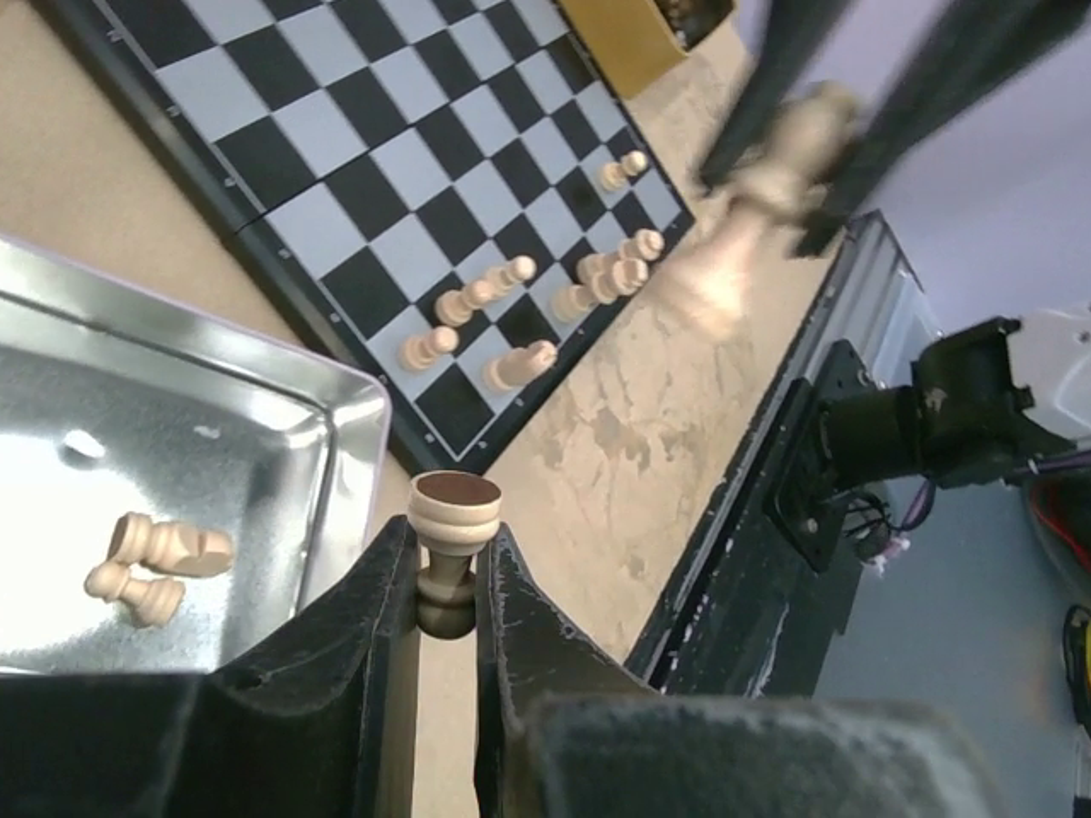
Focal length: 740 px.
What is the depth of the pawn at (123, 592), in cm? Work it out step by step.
True size ≈ 2.9 cm
Edge pixels: (86, 581), (176, 609)
Size in the image = √((176 − 86)² + (609 − 581)²) = 94 px
Depth = focal length × true size / size in the image = 740 × 2.9 / 94 = 22.8 cm
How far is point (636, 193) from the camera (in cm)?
44.8
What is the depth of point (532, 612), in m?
0.094
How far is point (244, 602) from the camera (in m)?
0.265
